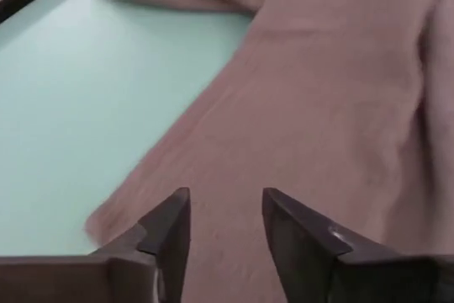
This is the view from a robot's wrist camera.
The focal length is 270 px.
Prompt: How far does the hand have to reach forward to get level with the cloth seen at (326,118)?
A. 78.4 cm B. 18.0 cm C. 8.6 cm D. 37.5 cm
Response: C

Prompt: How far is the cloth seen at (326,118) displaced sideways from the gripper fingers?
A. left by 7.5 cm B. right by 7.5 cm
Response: B

